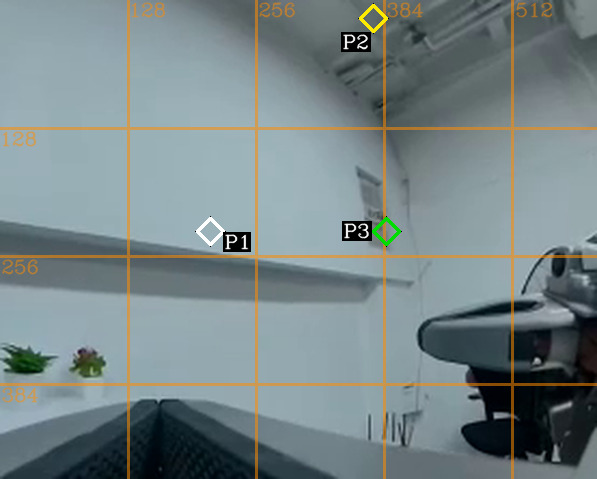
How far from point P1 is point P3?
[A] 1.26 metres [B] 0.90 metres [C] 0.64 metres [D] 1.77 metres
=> D
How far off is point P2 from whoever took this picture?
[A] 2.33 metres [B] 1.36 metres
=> A
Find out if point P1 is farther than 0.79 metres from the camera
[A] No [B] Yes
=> B
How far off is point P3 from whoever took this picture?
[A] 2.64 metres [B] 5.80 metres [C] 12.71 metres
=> A
